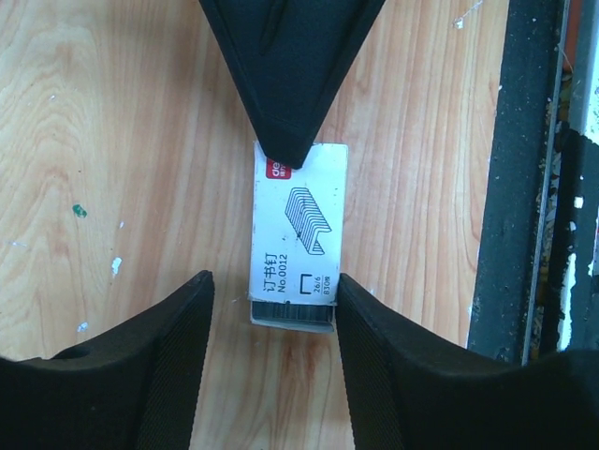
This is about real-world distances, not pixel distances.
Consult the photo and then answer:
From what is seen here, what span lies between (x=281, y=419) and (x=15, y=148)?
0.14m

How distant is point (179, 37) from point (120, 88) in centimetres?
3.0

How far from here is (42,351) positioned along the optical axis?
145 millimetres

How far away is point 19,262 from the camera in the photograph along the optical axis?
146 mm

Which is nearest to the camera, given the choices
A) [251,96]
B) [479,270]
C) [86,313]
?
[251,96]

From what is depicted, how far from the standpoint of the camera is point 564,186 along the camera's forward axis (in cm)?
17.1

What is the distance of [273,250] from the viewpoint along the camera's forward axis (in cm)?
13.6

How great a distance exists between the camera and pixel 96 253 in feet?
0.49

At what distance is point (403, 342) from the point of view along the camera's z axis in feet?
0.28

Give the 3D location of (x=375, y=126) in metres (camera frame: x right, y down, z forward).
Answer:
(0.029, -0.038, 0.160)

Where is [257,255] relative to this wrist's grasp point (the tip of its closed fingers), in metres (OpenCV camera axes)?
(-0.004, -0.010, -0.013)

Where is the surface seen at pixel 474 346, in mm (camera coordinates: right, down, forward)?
(76, 53, 179)

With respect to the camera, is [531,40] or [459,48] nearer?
[459,48]

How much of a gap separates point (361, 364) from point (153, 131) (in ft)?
0.37

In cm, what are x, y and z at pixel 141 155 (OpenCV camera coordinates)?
(-6.1, -2.7, 15.2)

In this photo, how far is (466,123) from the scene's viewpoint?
0.16 m

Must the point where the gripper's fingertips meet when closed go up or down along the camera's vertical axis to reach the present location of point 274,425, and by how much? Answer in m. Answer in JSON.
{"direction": "down", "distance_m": 0.055}

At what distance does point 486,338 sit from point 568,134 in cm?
9.3

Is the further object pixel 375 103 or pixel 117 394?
pixel 375 103

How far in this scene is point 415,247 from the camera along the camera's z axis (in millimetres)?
158

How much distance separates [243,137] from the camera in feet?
0.51

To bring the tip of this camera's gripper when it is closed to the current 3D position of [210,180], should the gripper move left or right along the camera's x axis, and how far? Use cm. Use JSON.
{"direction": "left", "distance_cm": 2.4}

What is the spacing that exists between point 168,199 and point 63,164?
0.04 m

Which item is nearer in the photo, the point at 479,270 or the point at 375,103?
the point at 375,103

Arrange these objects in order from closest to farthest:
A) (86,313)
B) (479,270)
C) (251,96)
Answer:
(251,96) < (86,313) < (479,270)

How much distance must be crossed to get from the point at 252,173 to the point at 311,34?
0.204 ft

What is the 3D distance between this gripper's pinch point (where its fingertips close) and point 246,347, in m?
0.03
